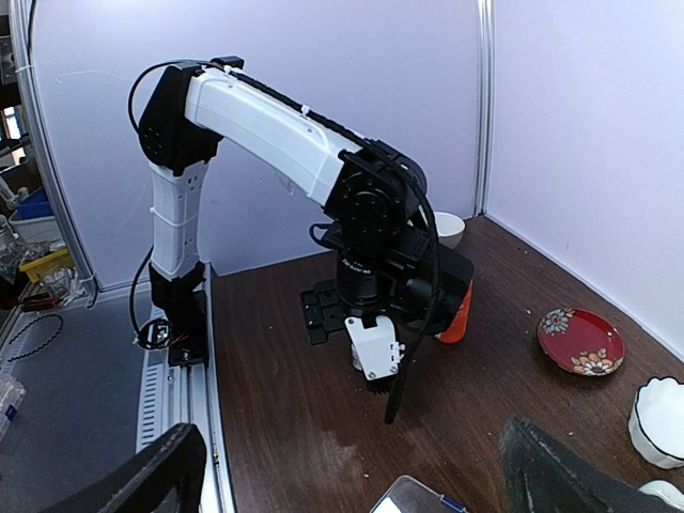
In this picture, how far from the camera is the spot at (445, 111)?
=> It's roughly 81.9 cm from the lens.
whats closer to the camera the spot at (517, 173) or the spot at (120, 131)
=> The spot at (120, 131) is nearer the lens.
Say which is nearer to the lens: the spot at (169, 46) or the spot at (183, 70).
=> The spot at (183, 70) is nearer.
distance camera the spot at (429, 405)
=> That's 44.3 cm.
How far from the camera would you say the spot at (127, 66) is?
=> Approximately 54.2 cm.
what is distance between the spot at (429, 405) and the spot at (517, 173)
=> Roughly 61.9 cm.
